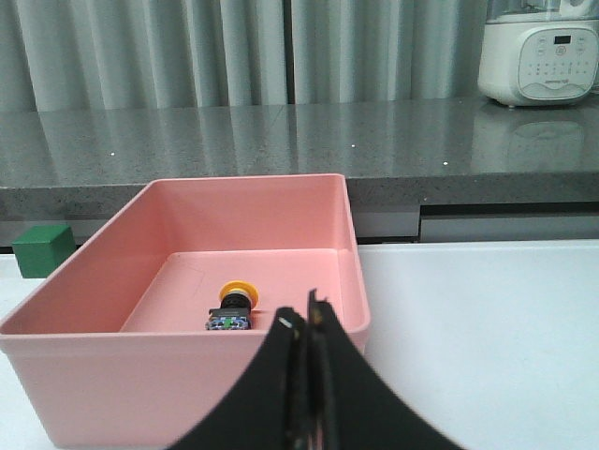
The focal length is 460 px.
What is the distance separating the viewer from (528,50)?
864 mm

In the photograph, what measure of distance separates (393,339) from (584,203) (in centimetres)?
34.5

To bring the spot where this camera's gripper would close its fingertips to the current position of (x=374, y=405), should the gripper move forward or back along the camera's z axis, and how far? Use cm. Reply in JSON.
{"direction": "back", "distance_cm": 4.6}

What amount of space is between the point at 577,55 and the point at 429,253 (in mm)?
564

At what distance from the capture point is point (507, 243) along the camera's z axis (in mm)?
600

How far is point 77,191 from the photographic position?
592mm

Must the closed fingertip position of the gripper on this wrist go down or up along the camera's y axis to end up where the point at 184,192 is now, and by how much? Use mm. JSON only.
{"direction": "up", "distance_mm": 58}

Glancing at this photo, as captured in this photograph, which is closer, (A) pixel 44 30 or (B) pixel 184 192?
(B) pixel 184 192

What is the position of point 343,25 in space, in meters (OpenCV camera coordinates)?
(0.109, -0.441, 1.088)

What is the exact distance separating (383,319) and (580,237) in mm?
325

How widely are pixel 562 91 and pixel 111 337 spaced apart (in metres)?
0.92

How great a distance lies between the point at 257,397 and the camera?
7.4 centimetres

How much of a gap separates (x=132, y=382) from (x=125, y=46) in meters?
1.07

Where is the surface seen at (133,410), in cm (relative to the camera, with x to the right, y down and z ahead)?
(-11.0, 13.2, 31.3)

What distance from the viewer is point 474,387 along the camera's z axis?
0.37m

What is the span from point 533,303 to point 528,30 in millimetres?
604

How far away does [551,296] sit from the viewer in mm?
486

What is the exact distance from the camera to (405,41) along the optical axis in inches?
43.78

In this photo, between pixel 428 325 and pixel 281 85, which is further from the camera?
pixel 281 85

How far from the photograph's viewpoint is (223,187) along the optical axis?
0.57 meters

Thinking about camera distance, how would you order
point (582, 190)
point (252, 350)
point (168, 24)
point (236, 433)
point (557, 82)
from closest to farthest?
point (236, 433) < point (252, 350) < point (582, 190) < point (557, 82) < point (168, 24)

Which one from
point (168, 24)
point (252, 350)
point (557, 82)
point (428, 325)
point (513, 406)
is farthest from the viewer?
point (168, 24)

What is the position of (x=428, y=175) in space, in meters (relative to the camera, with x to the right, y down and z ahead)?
(0.164, -0.048, 0.575)

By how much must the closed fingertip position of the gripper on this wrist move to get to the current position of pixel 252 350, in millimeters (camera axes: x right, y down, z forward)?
(-31, 52, 170)

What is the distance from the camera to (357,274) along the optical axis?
32.7 cm

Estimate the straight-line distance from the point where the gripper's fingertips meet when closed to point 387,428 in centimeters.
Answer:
5.3

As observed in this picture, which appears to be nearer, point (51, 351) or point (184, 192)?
point (51, 351)
